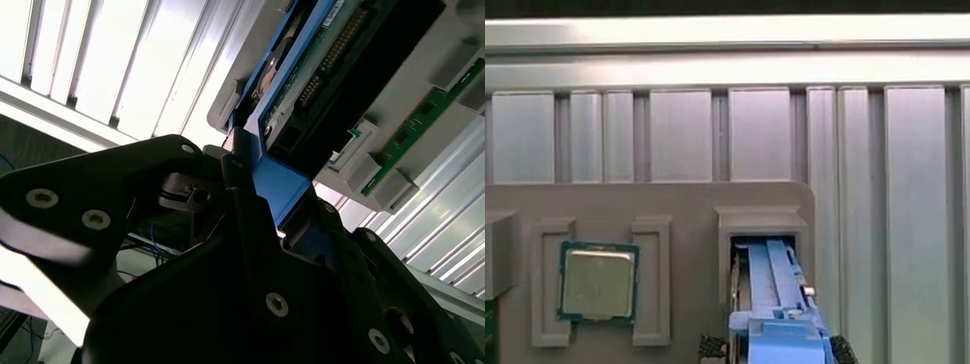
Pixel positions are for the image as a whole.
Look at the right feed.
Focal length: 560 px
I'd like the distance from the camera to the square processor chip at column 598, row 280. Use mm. Estimated at 258 millimetres.
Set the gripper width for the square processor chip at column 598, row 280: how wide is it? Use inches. Probably around 1.4 inches.
